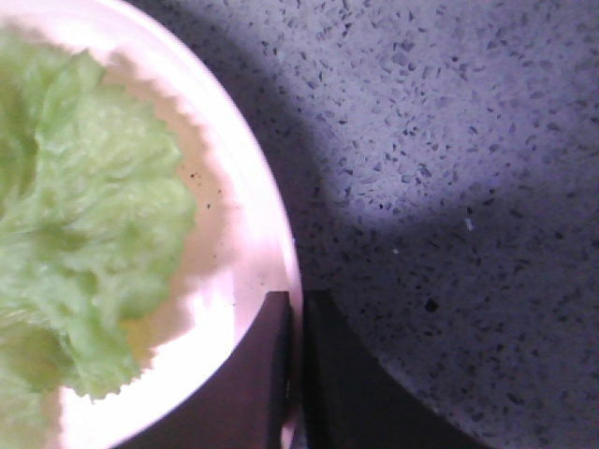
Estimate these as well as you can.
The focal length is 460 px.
Estimate the distance between the camera and the surface at (400, 232). Report lengths in millimetres. Return JSON.
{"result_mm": 135}
Please tell me whether the surface at (460, 33) or the surface at (345, 354) is farther from the camera. Return JSON.
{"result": "surface at (460, 33)"}
The surface at (350, 76) — depth in millimetres? Return JSON.
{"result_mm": 138}
The surface at (108, 141) is how far from the camera in millimetres? Return JSON.
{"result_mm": 125}
What distance is there between the surface at (350, 76) and the surface at (345, 354) in millimetres? Return JSON.
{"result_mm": 85}
What's the z-distance of the surface at (334, 138) from the camera in millimetres? Return JSON.
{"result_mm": 139}
